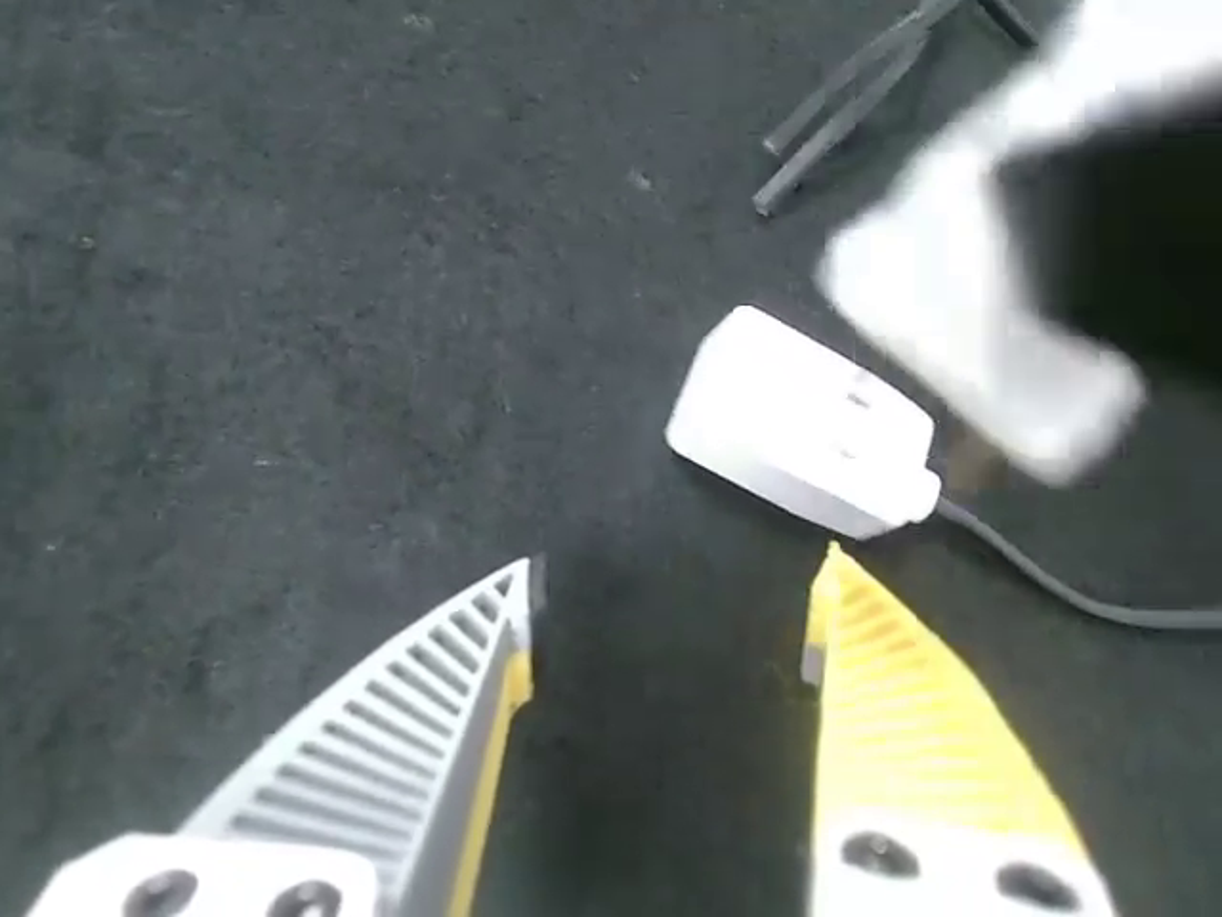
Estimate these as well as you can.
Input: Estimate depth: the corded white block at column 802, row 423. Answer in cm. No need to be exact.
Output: 17 cm
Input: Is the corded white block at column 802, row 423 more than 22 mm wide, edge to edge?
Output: Yes
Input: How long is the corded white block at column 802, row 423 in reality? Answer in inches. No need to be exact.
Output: 2 in
